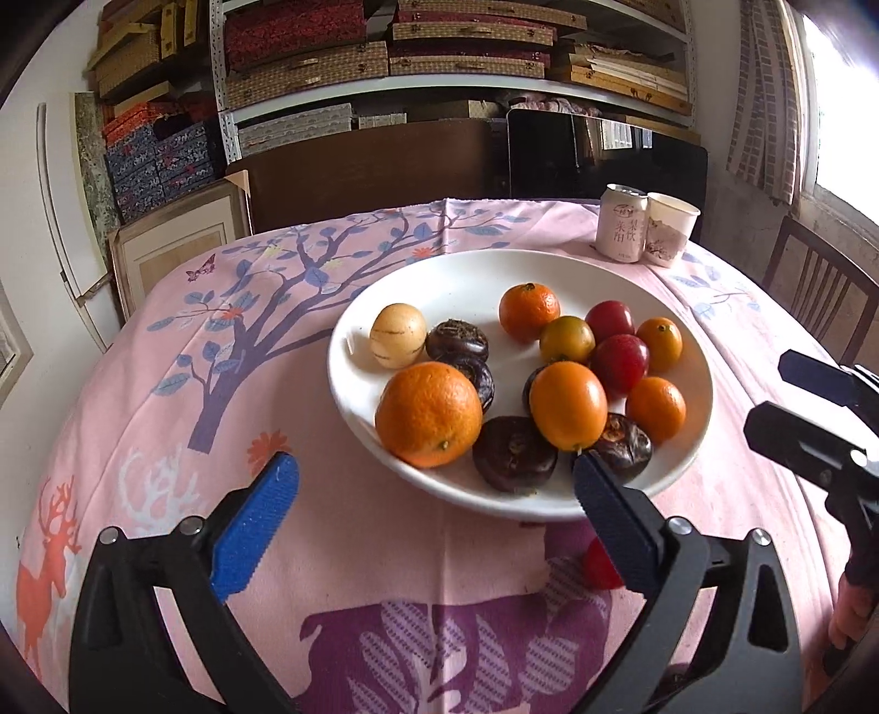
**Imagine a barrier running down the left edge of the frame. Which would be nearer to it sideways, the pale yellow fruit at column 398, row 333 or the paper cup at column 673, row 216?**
the pale yellow fruit

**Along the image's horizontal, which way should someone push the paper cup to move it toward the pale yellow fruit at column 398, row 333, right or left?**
left

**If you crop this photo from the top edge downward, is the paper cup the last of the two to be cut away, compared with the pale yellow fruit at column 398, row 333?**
no

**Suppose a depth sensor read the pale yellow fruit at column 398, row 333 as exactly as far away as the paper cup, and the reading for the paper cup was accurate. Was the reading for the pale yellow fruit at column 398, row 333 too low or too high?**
too high

